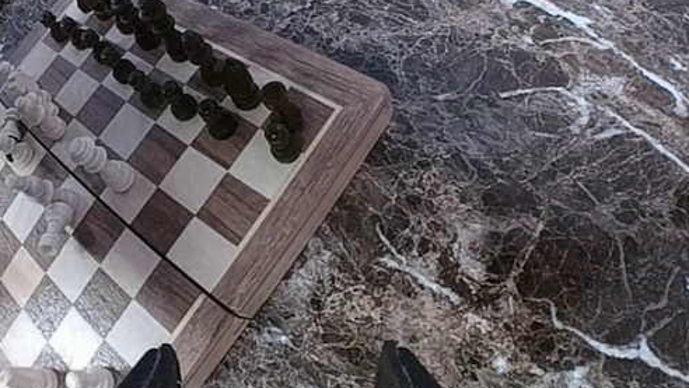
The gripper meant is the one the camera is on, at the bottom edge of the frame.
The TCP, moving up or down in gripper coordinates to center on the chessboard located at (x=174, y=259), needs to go 8 centimeters down.
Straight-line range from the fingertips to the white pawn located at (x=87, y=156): 22 centimeters.
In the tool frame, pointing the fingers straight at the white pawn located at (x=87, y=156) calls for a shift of 12 centimeters left and 5 centimeters down.
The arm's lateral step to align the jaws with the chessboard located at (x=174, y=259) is 5 centimeters left.
